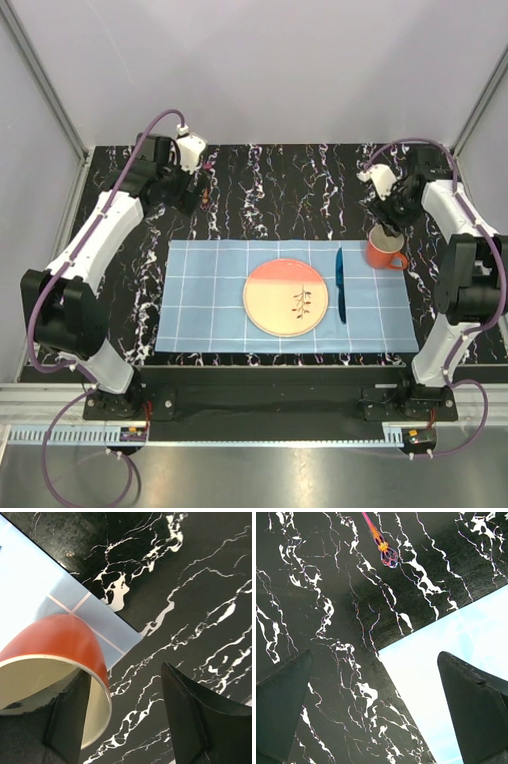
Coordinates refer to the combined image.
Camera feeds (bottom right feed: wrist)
The ornate pink utensil handle at 378,538 is located 23.4cm from the end effector's fingertips.
